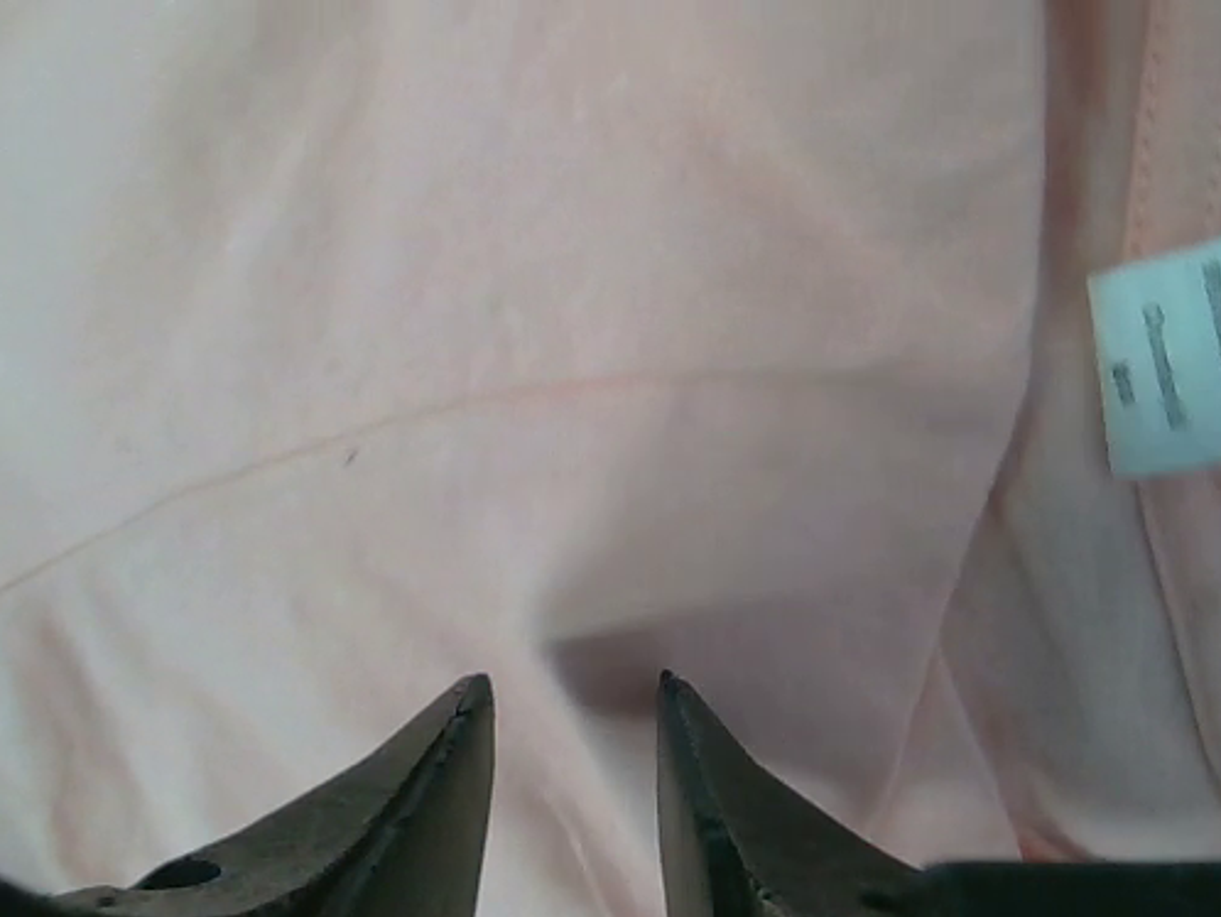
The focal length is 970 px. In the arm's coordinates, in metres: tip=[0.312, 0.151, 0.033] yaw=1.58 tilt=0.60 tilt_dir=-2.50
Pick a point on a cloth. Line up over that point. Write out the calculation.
Cloth: pixel (288, 366)
Where the gripper would land: (615, 653)
Gap right in the picture: about -0.060 m
Gap up in the picture: about 0.046 m
Picture right, in the arm's axes = (cos(yaw), sin(yaw)) = (cos(1.58), sin(1.58)) = (-0.009, 1.000)
Picture up, in the arm's axes = (-sin(yaw), cos(yaw)) = (-1.000, -0.009)
Move = gap right * picture right + gap up * picture up = -0.060 * (-0.009, 1.000) + 0.046 * (-1.000, -0.009) = (-0.045, -0.060) m
Target = tip + move = (0.312, 0.151) + (-0.045, -0.060) = (0.267, 0.091) m
Length of the move = sqrt((-0.045)^2 + (-0.060)^2) = 0.075 m
Lined up to begin with (within 0.02 m)? 0.075 >= 0.02, so no
